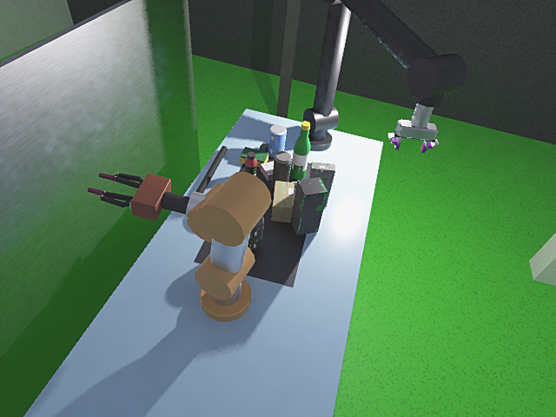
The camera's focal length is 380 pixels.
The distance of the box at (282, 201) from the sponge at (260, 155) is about 0.3 m.
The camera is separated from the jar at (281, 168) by 1.3 m.
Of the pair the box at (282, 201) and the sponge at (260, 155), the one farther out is the sponge.
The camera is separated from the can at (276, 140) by 1.5 m.
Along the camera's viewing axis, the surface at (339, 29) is 1.3 m out.
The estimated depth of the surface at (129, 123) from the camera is 1.4 m.
